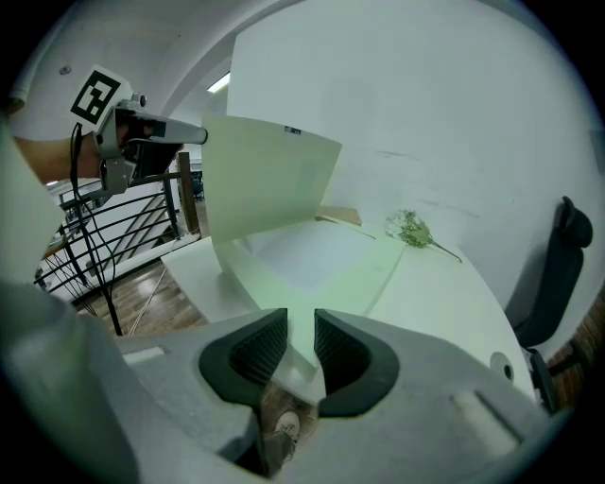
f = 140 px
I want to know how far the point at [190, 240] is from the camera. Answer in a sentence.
The camera is separated from the point at [190, 240] by 71.1 inches.
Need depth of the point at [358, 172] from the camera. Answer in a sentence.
The camera is separated from the point at [358, 172] by 21.8 inches.
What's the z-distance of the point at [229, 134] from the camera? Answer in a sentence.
From the look of it, the point at [229, 134] is 6.6 inches from the camera.
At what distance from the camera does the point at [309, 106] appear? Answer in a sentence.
Relative to the camera, the point at [309, 106] sits at a depth of 20.9 inches.
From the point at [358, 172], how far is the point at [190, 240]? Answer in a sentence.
The Euclidean distance from the point at [358, 172] to the point at [190, 240] measures 90.2 inches.
